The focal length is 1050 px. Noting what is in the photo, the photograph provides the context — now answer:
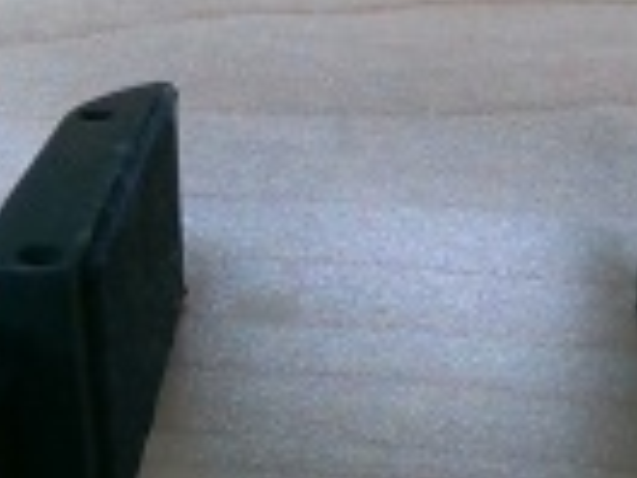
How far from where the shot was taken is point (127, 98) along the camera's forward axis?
9.3cm

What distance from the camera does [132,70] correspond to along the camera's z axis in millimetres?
121

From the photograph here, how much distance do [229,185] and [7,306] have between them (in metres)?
0.048

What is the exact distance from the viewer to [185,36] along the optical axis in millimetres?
123

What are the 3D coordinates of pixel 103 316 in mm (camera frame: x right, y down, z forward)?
(-14, 5, 71)

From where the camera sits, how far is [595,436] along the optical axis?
10.4cm

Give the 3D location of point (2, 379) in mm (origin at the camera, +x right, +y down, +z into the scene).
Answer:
(-21, 9, 71)

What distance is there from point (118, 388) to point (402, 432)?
0.038 m

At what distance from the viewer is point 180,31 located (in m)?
0.123

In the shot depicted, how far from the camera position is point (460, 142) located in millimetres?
117

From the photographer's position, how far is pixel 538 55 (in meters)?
0.122

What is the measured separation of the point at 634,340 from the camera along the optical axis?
0.108 m

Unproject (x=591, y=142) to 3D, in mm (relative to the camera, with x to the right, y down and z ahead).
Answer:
(31, -11, 117)

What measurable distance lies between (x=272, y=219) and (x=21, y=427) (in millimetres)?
47

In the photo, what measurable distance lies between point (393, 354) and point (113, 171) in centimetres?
4.0

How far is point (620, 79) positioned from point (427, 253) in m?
0.032

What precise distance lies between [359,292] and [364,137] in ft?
0.060

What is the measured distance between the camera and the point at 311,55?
4.78 inches
